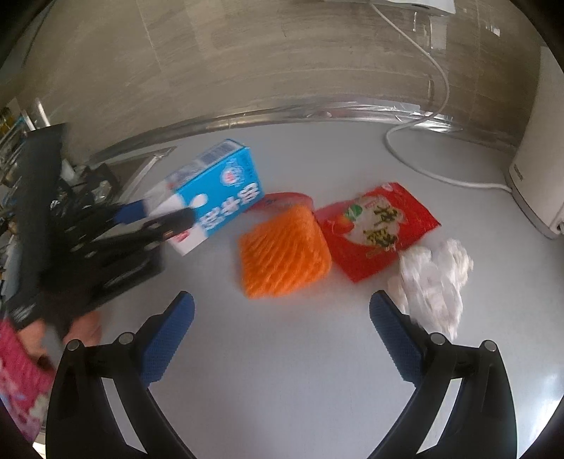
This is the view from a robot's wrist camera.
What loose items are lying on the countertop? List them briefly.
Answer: Blue and white box, orange packet, red packet, crumpled white item
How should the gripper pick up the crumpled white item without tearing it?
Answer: Pinch it gently and lift slowly
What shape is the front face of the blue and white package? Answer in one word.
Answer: Rectangular
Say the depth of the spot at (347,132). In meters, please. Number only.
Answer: 0.301
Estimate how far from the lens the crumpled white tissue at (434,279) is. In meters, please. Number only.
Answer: 0.112
